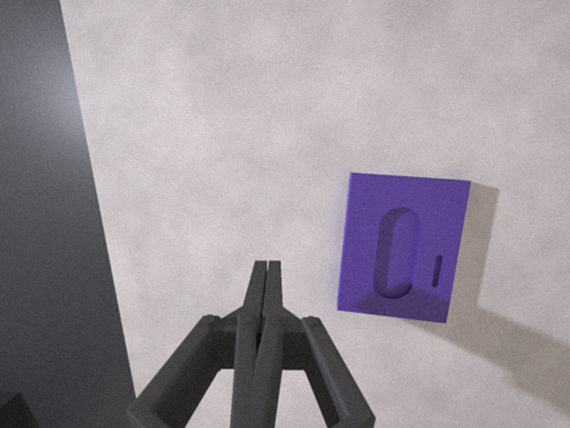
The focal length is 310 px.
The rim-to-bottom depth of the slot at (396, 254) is 0.4 centimeters.
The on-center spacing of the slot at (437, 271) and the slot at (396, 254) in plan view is 2.6 centimeters.
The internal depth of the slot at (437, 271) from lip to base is 0.4 centimeters.
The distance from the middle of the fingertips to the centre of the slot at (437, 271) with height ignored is 9.7 centimeters.
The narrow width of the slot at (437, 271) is 0.4 centimeters.
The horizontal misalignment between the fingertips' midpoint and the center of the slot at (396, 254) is 7.3 centimeters.
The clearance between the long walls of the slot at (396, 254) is 2.4 centimeters.
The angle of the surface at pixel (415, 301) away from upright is 90°.
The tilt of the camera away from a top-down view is 13°.
